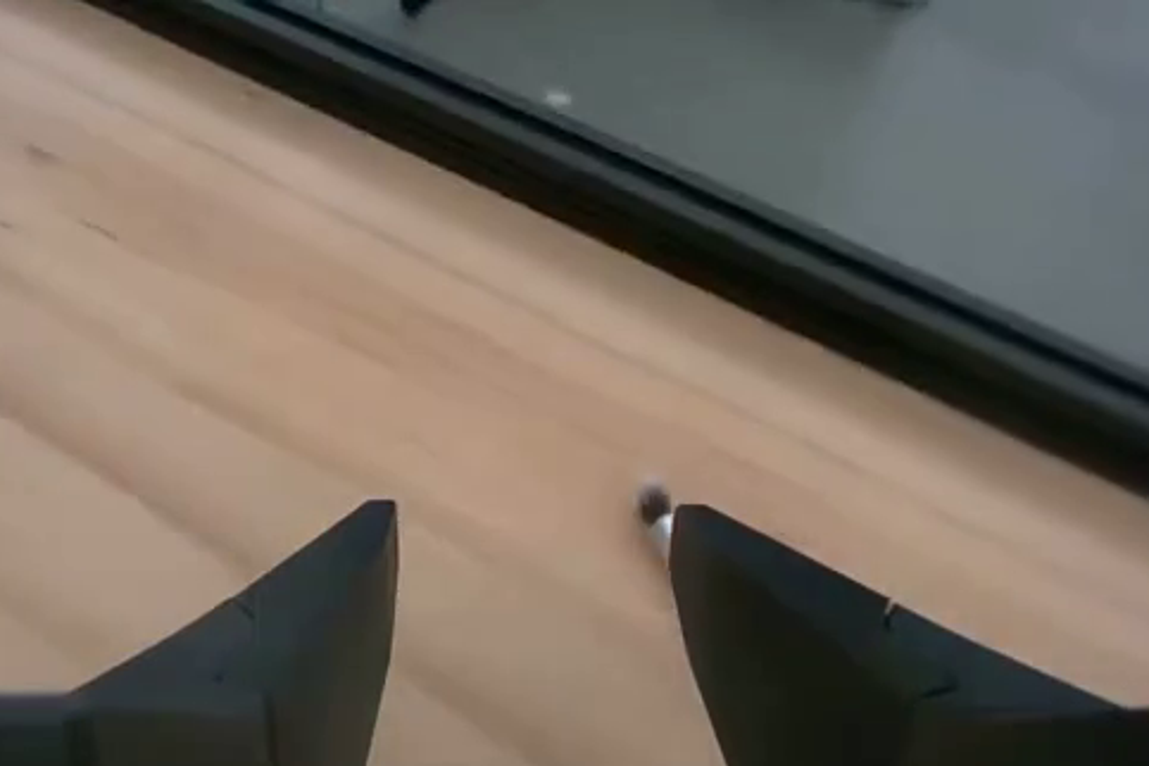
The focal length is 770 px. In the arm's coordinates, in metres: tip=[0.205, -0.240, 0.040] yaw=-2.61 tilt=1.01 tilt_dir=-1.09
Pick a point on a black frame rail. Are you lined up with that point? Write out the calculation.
Black frame rail: pixel (1090, 407)
Spot straight below the gripper: (505, 685)
Error right in the picture ≈ 0.143 m
Error up in the picture ≈ 0.066 m
Picture right, in the arm's axes = (cos(yaw), sin(yaw)) = (cos(-2.61), sin(-2.61)) = (-0.862, -0.507)
Picture up, in the arm's axes = (-sin(yaw), cos(yaw)) = (0.507, -0.862)
Move = error right × picture right + error up × picture up = 0.143 × (-0.862, -0.507) + 0.066 × (0.507, -0.862) = (-0.090, -0.129) m
Goal = tip + move = (0.205, -0.240) + (-0.090, -0.129) = (0.115, -0.369) m
Length of the move = √((-0.090)² + (-0.129)²) = 0.157 m
Lined up (within 0.02 m)? 0.157 ≥ 0.02, so no
